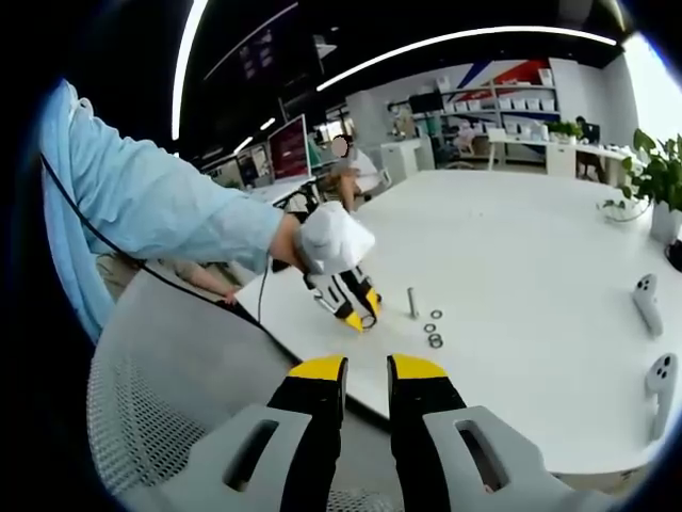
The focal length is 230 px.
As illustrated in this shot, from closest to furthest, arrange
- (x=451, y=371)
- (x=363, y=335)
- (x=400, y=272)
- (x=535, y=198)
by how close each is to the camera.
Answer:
1. (x=451, y=371)
2. (x=363, y=335)
3. (x=400, y=272)
4. (x=535, y=198)

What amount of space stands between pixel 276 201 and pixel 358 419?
0.693 metres

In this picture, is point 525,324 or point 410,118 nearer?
point 525,324

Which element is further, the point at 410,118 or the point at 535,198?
the point at 410,118

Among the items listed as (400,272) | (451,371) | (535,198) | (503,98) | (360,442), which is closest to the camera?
(360,442)

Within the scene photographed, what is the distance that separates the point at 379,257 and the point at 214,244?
38.0cm

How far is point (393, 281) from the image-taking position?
451 millimetres

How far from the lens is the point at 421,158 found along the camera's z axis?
411.8 centimetres

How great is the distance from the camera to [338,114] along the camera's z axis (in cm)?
505.4

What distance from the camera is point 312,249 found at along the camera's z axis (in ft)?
0.761

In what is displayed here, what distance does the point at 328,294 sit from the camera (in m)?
0.297

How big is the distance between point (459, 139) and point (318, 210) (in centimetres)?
556.5

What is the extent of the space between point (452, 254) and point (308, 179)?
1.867 feet

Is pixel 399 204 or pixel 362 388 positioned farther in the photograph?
pixel 399 204

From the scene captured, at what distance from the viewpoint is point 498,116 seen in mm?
4000

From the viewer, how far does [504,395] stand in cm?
18.9

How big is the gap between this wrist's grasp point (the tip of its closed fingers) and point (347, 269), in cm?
12.8

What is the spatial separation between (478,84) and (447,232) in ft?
20.268

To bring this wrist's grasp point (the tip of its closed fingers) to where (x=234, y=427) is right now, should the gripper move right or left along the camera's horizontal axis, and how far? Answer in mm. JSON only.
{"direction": "left", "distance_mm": 48}

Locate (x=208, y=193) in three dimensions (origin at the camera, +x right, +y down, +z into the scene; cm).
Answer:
(-19.1, -8.2, 23.8)

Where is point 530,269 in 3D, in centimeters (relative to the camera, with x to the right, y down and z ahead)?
(34.2, 2.4, 34.7)

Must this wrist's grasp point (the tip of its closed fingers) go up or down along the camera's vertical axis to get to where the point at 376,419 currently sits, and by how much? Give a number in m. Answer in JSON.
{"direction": "down", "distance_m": 0.143}

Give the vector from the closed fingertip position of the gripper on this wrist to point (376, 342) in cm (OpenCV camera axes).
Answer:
(2.0, 7.7, 20.2)

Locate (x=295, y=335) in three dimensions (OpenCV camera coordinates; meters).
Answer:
(-0.111, 0.145, 0.389)

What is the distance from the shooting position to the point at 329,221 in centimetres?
21.6

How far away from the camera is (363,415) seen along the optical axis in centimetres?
23.3

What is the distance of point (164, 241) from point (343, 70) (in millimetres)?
5836
